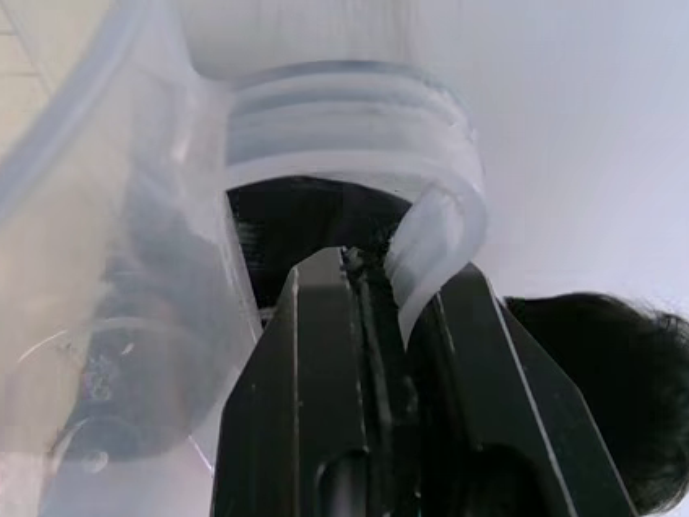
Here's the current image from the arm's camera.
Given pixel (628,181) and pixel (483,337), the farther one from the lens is pixel (628,181).
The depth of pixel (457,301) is 0.069 m.
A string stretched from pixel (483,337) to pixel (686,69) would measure 0.861 m.
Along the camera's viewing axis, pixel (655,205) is 0.838 m out.
